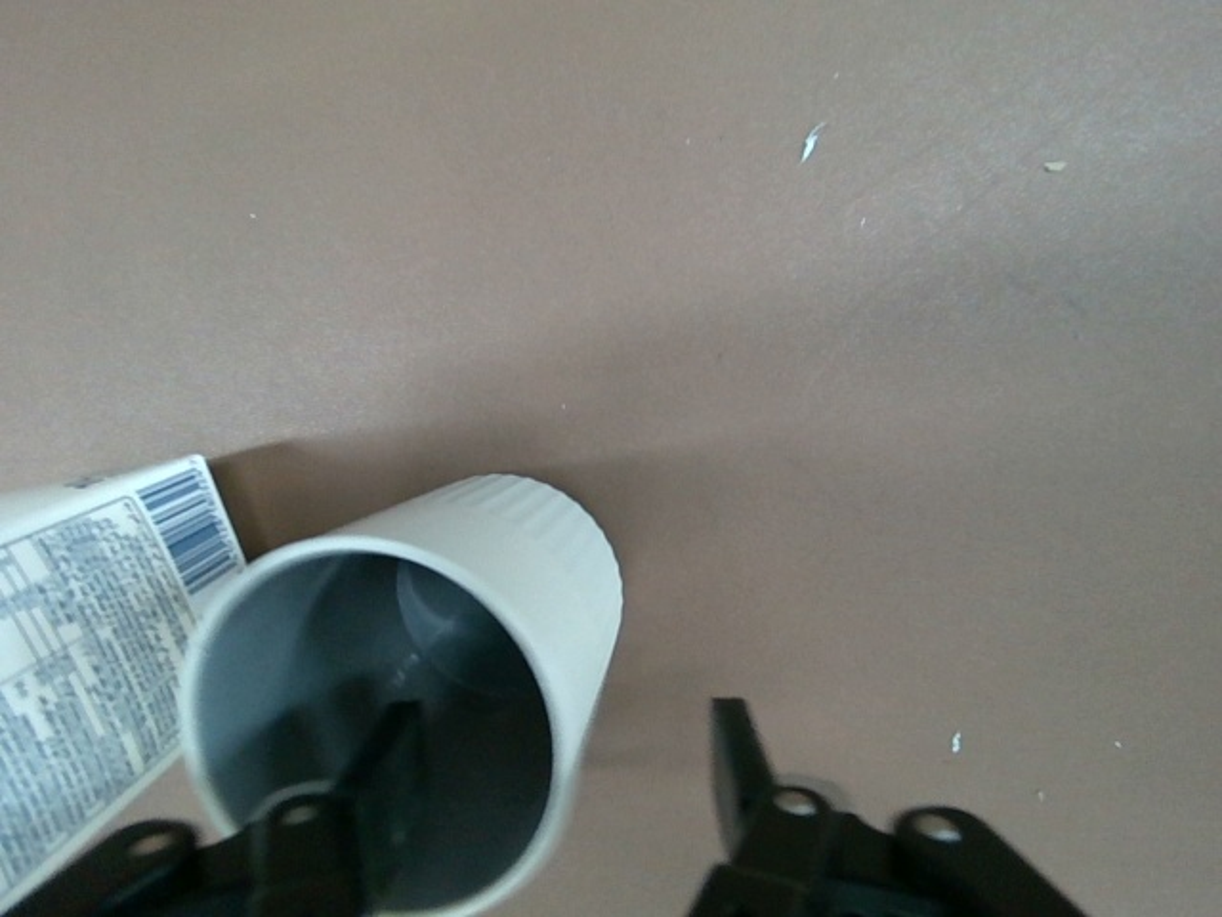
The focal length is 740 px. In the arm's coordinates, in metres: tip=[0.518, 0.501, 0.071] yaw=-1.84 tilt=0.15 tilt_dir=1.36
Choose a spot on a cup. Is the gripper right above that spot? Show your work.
Cup: pixel (396, 631)
Spot straight below the gripper: (567, 730)
Error right in the picture ≈ -0.063 m
Error up in the picture ≈ 0.002 m
Picture right, in the arm's axes = (cos(yaw), sin(yaw)) = (cos(-1.84), sin(-1.84)) = (-0.266, -0.964)
Picture up, in the arm's axes = (-sin(yaw), cos(yaw)) = (0.964, -0.266)
Move = error right × picture right + error up × picture up = -0.063 × (-0.266, -0.964) + 0.002 × (0.964, -0.266) = (0.019, 0.060) m
Target = tip + move = (0.518, 0.501) + (0.019, 0.060) = (0.537, 0.561) m
Length of the move = √(0.019² + 0.060²) = 0.063 m
Lined up (within 0.02 m)? 0.063 ≥ 0.02, so no
